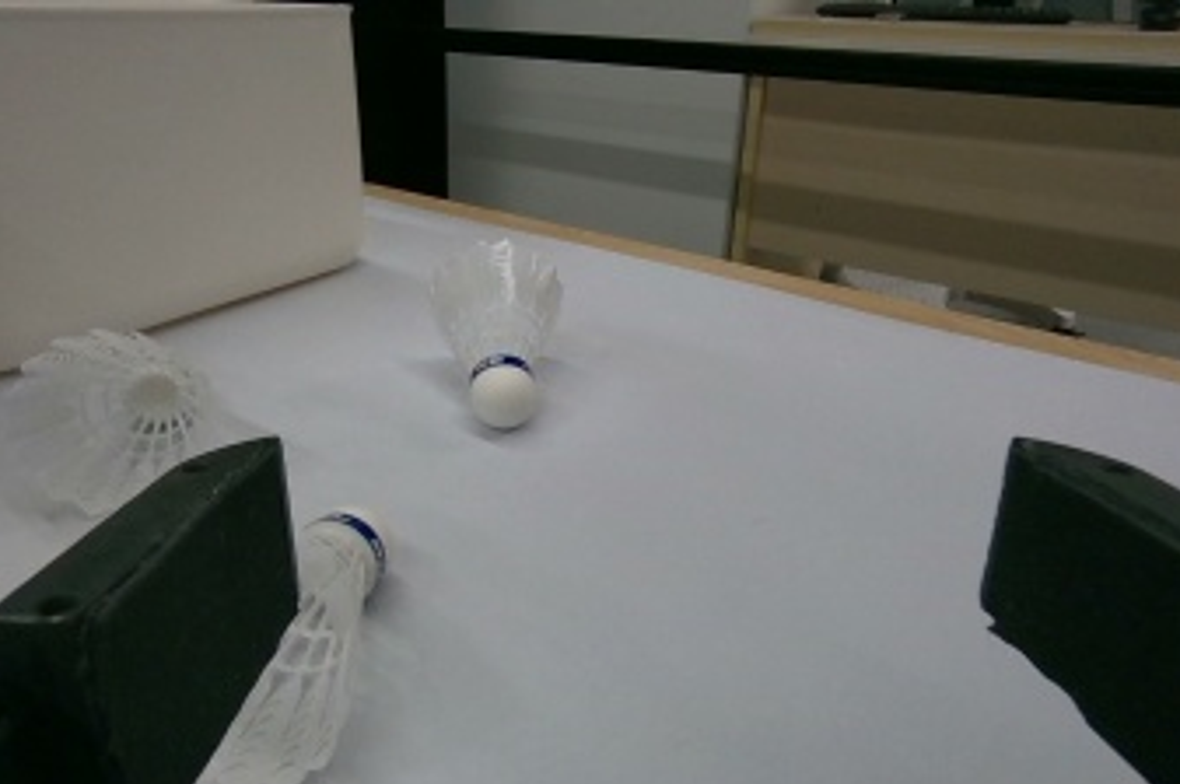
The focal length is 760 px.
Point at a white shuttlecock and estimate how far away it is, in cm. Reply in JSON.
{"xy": [495, 288], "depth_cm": 32.0}
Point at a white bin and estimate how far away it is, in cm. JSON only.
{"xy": [113, 187], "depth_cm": 34.2}
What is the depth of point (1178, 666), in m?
0.067
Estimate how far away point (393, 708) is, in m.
0.188
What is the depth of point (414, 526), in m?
0.251
